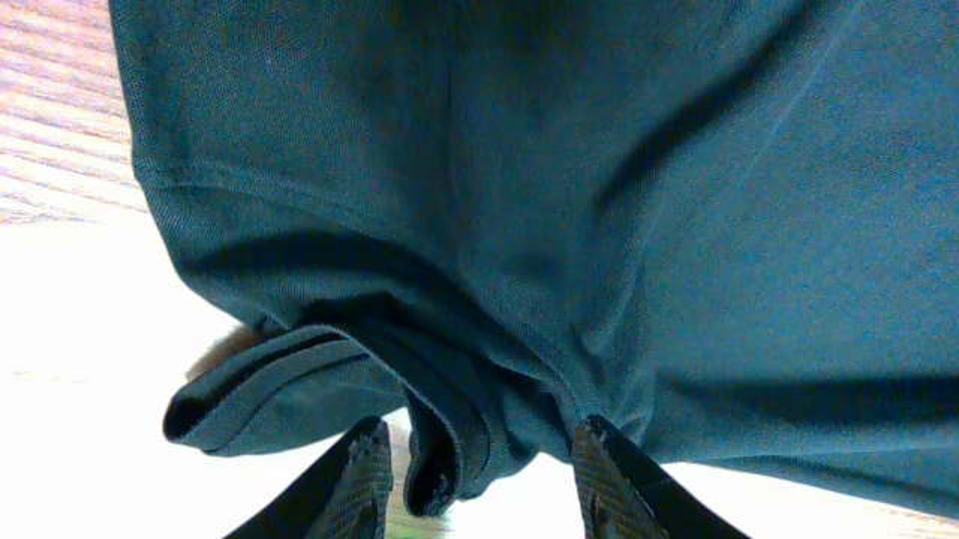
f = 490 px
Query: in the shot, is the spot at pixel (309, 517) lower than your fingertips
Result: yes
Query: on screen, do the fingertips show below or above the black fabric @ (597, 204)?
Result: below
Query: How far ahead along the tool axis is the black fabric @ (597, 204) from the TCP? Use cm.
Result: 8.7 cm
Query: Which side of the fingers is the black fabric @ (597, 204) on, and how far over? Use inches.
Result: 1.5 in right
